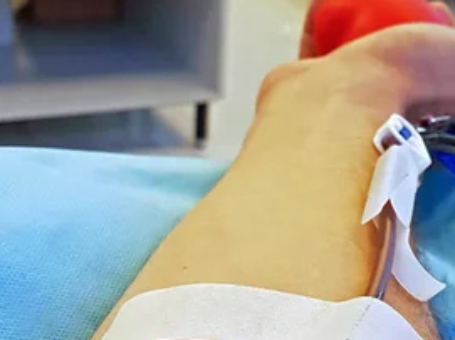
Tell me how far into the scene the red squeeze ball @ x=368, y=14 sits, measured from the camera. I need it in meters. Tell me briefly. The distance between the lens and the red squeeze ball @ x=368, y=14 is 0.709 meters.
